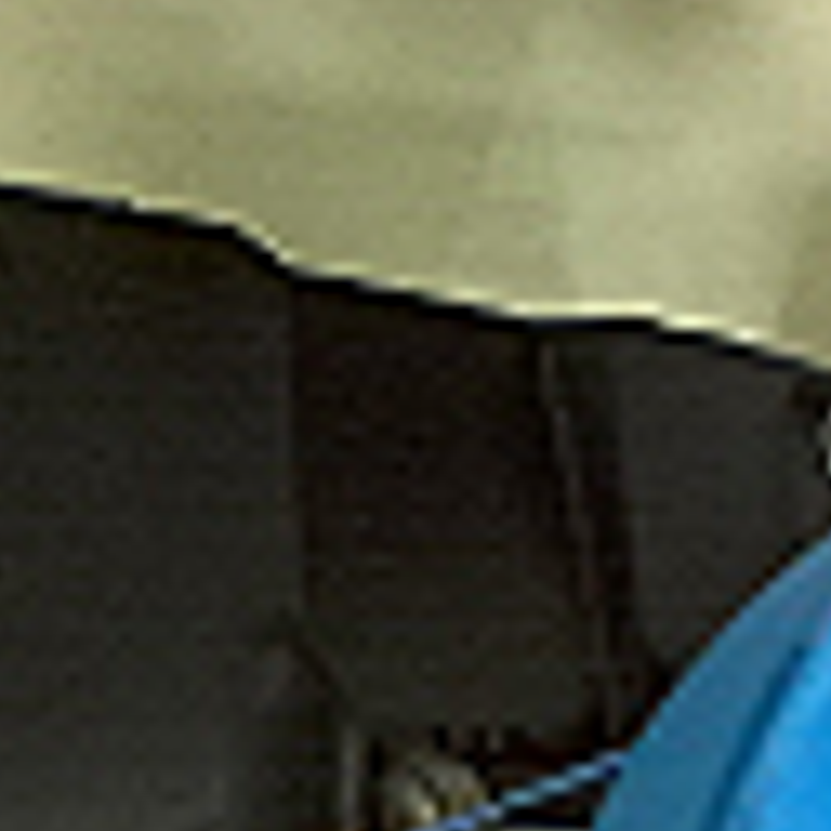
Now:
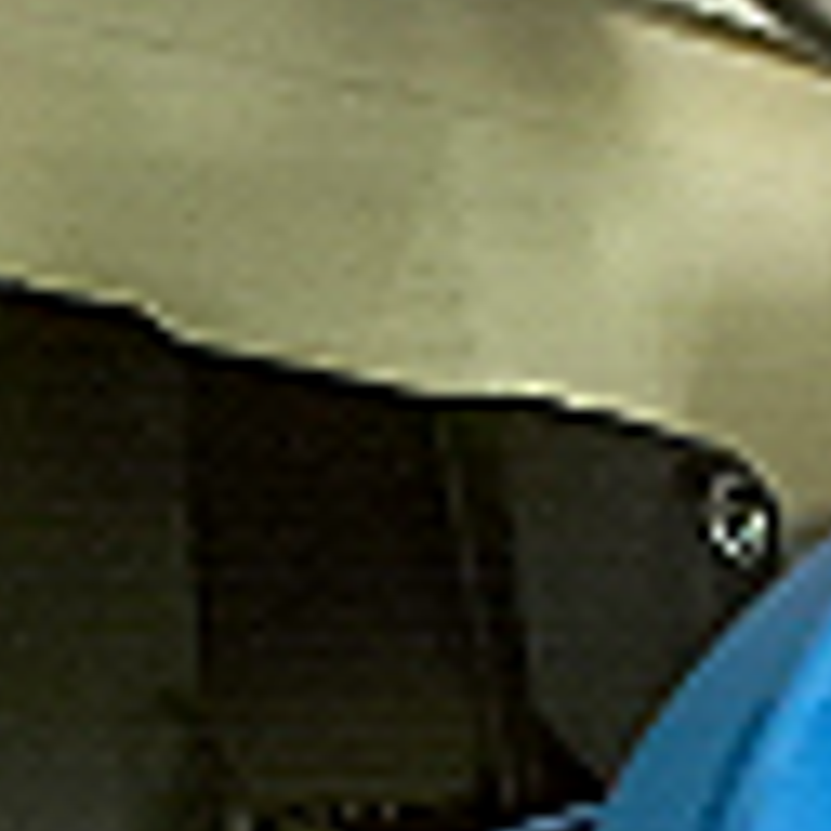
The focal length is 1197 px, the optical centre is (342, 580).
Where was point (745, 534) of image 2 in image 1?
out of view
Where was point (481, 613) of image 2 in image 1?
[586, 537]
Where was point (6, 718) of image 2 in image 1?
[115, 640]
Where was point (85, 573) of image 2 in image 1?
[191, 495]
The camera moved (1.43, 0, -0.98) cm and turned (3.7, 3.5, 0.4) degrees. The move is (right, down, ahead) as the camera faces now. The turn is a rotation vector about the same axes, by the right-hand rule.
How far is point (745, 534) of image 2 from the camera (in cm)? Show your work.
In image 1: out of view, so can't triangulate
Depth ~ 73.5 cm
